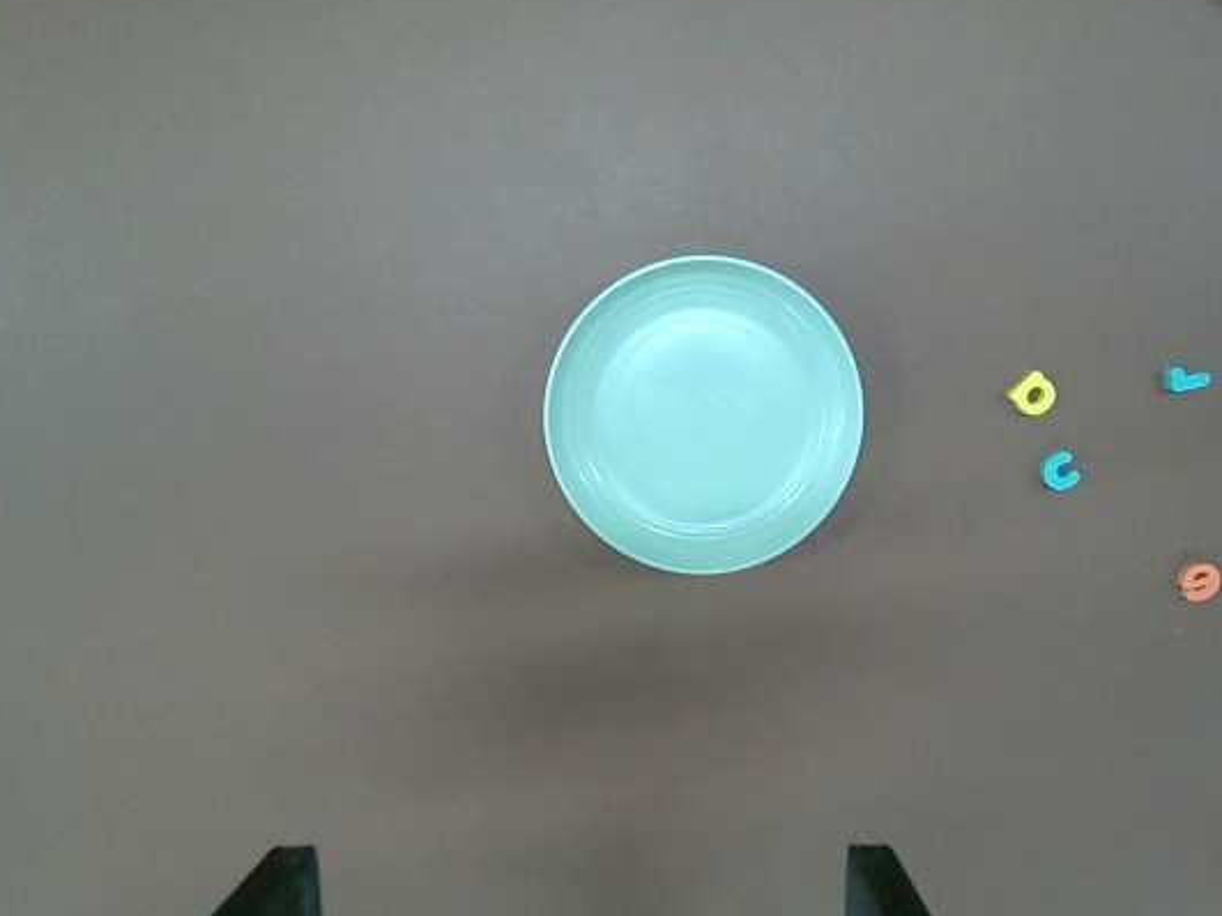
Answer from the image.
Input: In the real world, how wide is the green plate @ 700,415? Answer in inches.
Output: 7.8
